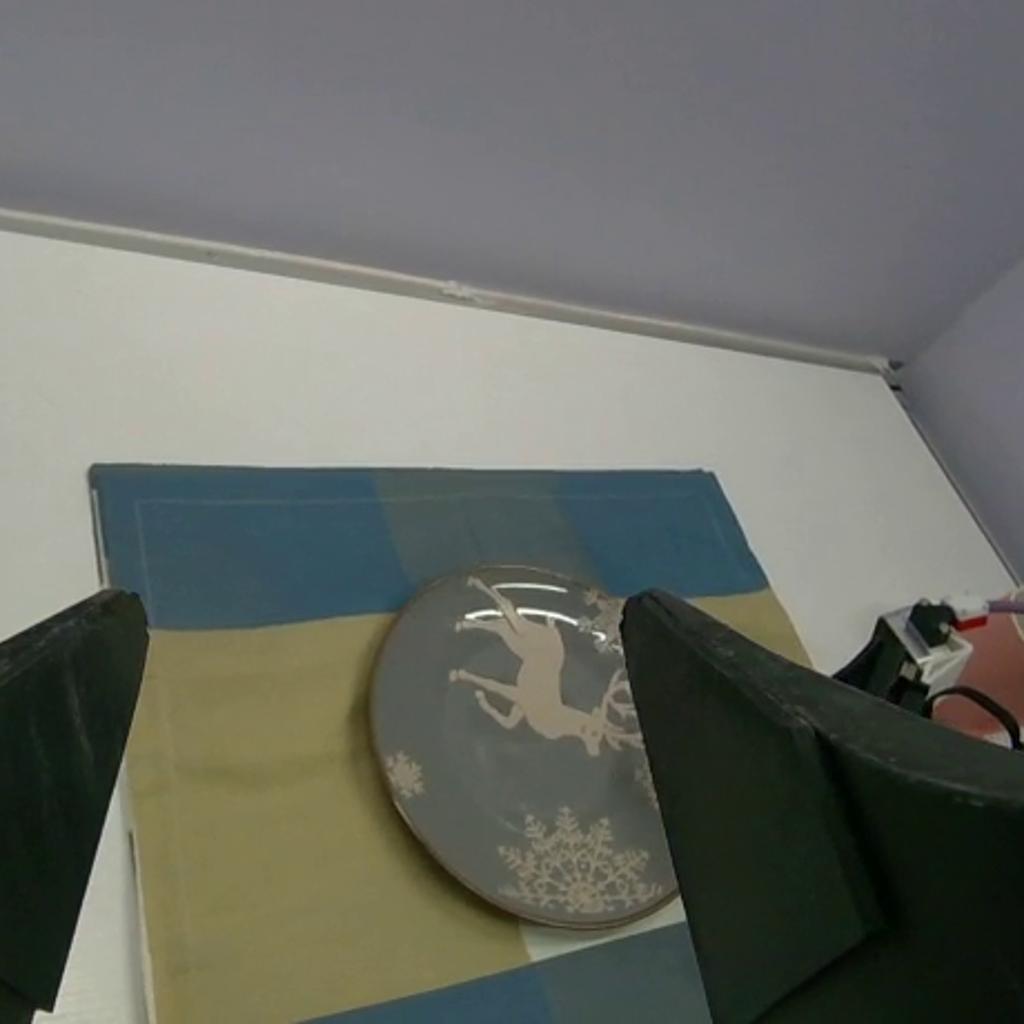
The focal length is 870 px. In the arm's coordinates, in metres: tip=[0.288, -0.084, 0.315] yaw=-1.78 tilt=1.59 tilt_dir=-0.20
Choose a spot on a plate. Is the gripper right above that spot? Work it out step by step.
Plate: pixel (508, 744)
Where the gripper would land: (161, 976)
Error right in the image ≈ 0.167 m
Error up in the image ≈ 0.128 m
Image right, in the arm's axes = (cos(yaw), sin(yaw)) = (cos(-1.78), sin(-1.78)) = (-0.208, -0.978)
Image up, in the arm's axes = (-sin(yaw), cos(yaw)) = (0.978, -0.208)
Move = error right × image right + error up × image up = 0.167 × (-0.208, -0.978) + 0.128 × (0.978, -0.208) = (0.090, -0.190) m
Target = tip + move = (0.288, -0.084) + (0.090, -0.190) = (0.378, -0.274) m
Distance to move = √(0.090² + (-0.190)²) = 0.210 m
Lined up (within 0.02 m)? 0.210 ≥ 0.02, so no
